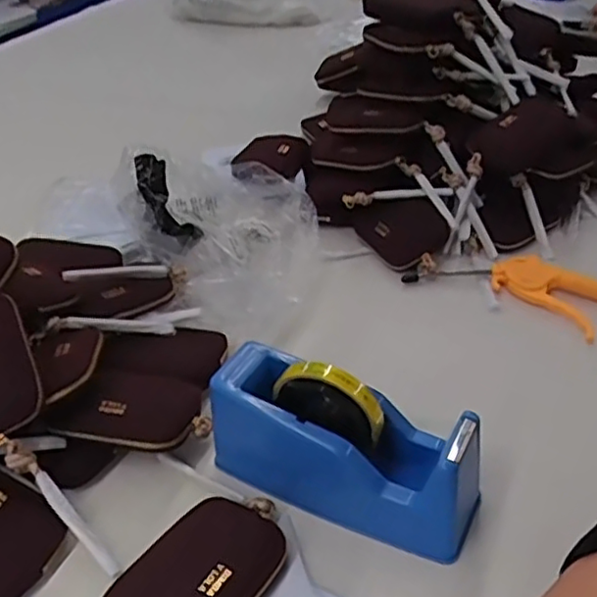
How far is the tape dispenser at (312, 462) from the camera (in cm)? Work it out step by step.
Edge pixels: (211, 408), (479, 495)
True size ≈ 20.9 cm
Apparent size = √((479 − 211)² + (495 − 408)²) = 282 px
Focal length ≈ 640 px
Depth = focal length × true size ÷ apparent size = 640 × 20.9 ÷ 282 = 47.4 cm
